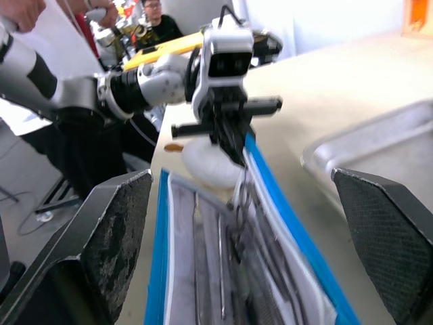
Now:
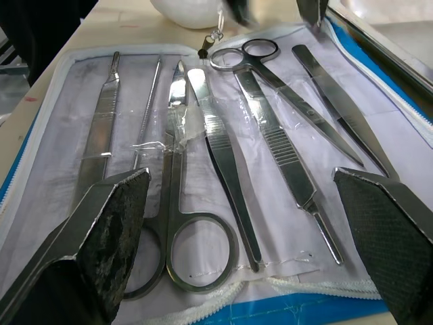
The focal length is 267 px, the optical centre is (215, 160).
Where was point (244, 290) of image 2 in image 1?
out of view
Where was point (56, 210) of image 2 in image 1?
out of view
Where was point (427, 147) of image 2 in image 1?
hidden
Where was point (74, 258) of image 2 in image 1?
on the gripper
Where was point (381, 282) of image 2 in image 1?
on the gripper
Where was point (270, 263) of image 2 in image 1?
out of view
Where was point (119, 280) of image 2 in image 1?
on the gripper
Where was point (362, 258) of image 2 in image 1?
on the gripper
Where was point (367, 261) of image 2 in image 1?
on the gripper
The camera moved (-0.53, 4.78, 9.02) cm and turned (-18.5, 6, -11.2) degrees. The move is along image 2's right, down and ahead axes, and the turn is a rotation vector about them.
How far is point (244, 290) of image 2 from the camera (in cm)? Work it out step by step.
Same point in image 1: out of view, so can't triangulate
Depth by eye ~ 7.6 cm
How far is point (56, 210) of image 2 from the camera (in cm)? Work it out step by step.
Same point in image 1: out of view, so can't triangulate
Depth by eye ~ 9.3 cm
